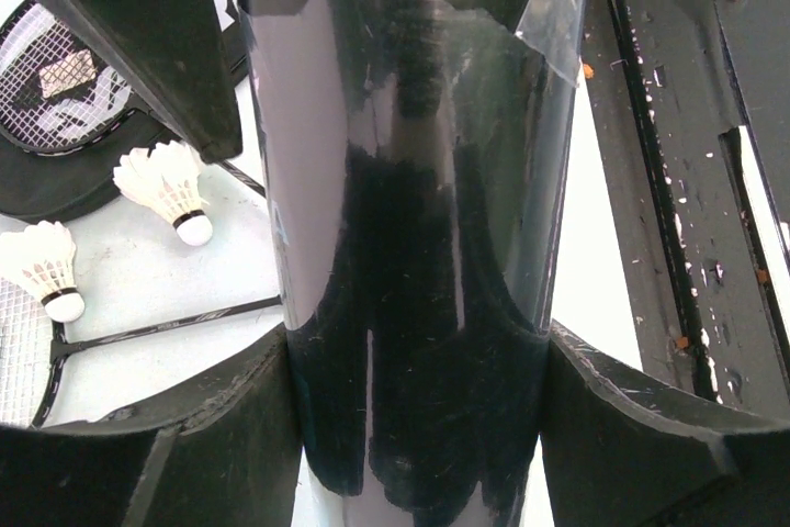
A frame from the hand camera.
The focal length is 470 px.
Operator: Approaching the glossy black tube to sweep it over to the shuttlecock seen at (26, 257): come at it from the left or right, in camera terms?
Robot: right
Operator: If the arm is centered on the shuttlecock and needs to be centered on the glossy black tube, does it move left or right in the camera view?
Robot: right
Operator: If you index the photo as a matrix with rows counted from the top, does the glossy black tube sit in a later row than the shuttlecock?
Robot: no
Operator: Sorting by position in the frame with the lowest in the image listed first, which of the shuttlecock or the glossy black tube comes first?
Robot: the shuttlecock
